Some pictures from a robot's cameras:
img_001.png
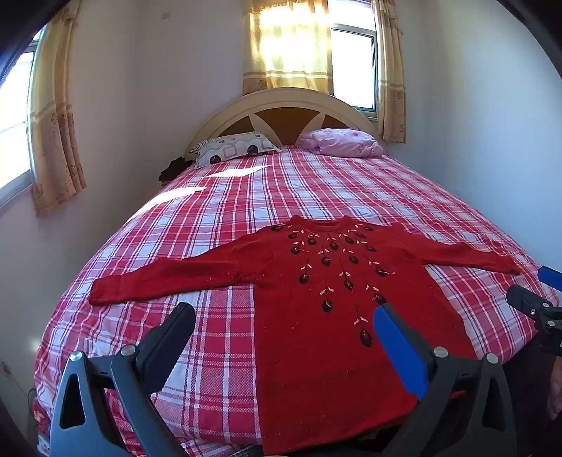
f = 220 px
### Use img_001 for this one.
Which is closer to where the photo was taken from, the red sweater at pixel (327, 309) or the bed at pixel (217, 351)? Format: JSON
{"answer": "bed"}

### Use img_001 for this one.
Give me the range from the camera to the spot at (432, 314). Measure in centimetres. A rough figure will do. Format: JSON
{"answer_cm": 30}

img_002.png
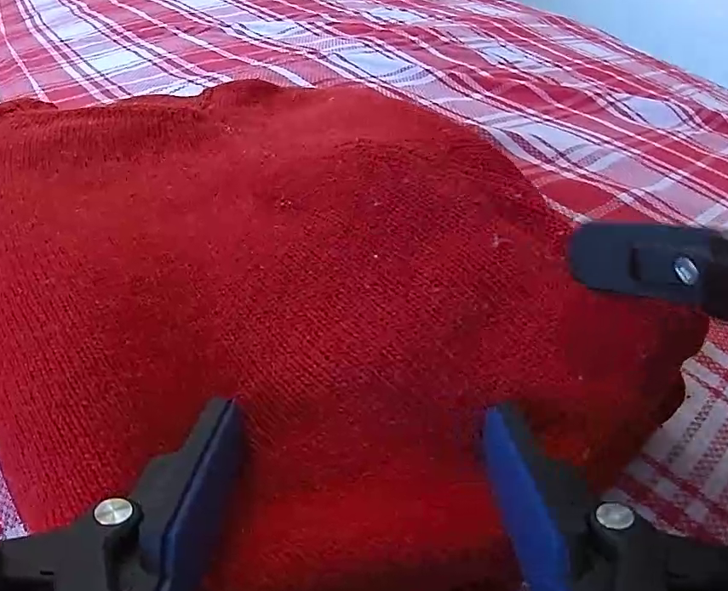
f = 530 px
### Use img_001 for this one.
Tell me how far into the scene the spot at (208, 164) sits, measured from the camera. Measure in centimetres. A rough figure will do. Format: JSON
{"answer_cm": 131}

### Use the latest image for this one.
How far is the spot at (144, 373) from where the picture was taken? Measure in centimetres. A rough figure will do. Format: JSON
{"answer_cm": 12}

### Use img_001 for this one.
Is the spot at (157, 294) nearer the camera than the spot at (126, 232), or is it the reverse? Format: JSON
{"answer": "spot at (157, 294)"}

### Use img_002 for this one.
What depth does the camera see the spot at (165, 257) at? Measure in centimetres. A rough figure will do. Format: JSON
{"answer_cm": 14}

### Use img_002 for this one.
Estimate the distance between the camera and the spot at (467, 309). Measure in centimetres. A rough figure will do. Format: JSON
{"answer_cm": 14}

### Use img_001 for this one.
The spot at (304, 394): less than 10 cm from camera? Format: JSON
{"answer": false}

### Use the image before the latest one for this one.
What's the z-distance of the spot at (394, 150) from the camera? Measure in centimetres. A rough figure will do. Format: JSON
{"answer_cm": 185}

